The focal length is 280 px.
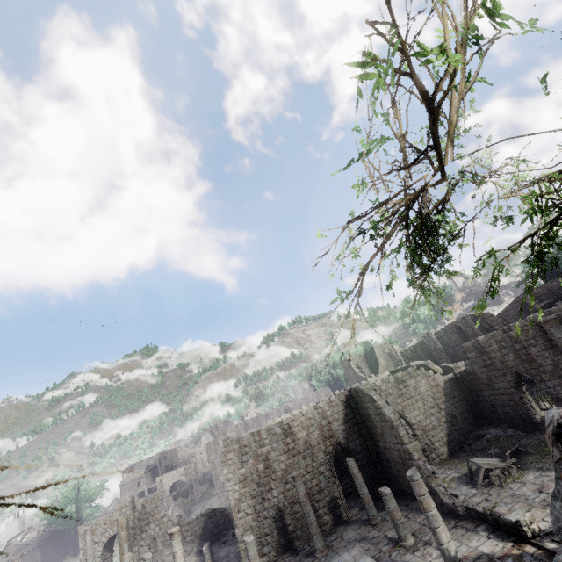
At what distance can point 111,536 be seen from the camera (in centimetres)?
3080

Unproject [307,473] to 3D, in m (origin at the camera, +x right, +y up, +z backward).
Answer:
(1.83, -13.15, -19.17)

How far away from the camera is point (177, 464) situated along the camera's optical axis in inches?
2992

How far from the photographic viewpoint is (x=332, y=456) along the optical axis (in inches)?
782

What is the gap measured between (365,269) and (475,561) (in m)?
14.9

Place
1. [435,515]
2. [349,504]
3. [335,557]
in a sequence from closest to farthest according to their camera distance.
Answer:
[435,515] < [335,557] < [349,504]

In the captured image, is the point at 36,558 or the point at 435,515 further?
the point at 36,558

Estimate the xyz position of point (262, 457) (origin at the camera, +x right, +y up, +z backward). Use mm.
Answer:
(-1290, -12092, -19203)

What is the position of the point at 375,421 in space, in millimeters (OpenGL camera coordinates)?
(6383, -9530, -19000)

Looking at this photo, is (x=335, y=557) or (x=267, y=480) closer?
(x=335, y=557)

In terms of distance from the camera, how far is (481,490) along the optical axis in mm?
15055

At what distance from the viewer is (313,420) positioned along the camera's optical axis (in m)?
20.8

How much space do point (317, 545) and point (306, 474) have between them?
418 centimetres

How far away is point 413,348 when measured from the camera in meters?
34.4

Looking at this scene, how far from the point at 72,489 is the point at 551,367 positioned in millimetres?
82499

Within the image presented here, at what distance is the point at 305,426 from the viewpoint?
810 inches

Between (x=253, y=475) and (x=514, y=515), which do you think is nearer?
(x=514, y=515)

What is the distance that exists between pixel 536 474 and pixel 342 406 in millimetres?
10986

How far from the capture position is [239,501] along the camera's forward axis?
17641 millimetres

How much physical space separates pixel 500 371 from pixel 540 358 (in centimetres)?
310

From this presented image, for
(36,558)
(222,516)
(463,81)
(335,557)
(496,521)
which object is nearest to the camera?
(463,81)

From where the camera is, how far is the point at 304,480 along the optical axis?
19.0 metres

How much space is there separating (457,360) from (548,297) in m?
13.7
